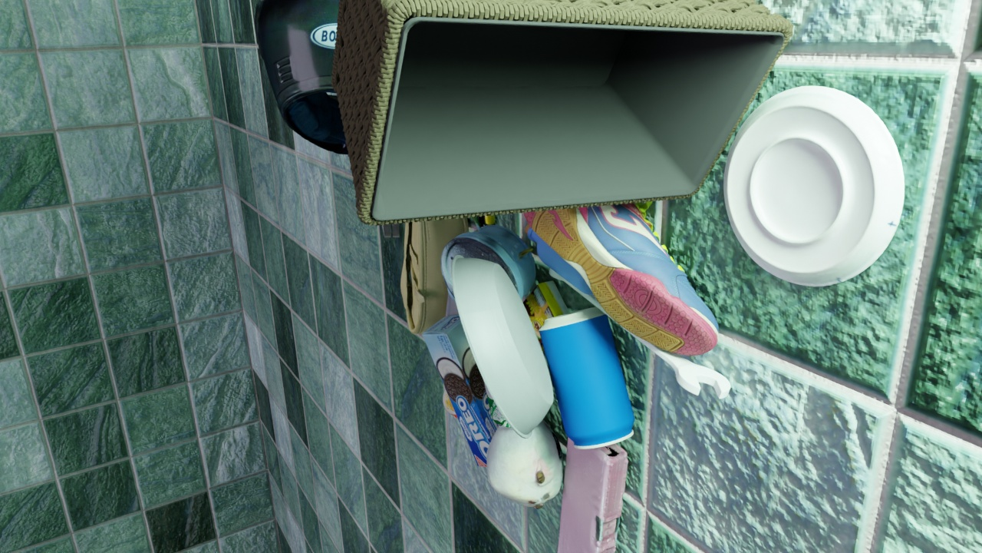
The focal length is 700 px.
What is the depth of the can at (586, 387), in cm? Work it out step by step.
Endpoints: (570, 313), (605, 446)
True span ≈ 15.5 cm
Span in pixels = √((605 − 570)² + (446 − 313)²) = 138 px
Distance = focal length × true span ÷ span in pixels = 700 × 15.5 ÷ 138 = 78.6 cm
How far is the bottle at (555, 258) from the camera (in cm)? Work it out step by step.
Endpoints: (526, 236), (592, 292)
True span ≈ 9.9 cm
Span in pixels = √((592 − 526)² + (292 − 236)²) = 87 px
Distance = focal length × true span ÷ span in pixels = 700 × 9.9 ÷ 87 = 79.7 cm
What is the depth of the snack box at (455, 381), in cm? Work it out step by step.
Endpoints: (428, 328), (485, 466)
True span ≈ 21.4 cm
Span in pixels = √((485 − 428)² + (466 − 328)²) = 149 px
Distance = focal length × true span ÷ span in pixels = 700 × 21.4 ÷ 149 = 100.5 cm
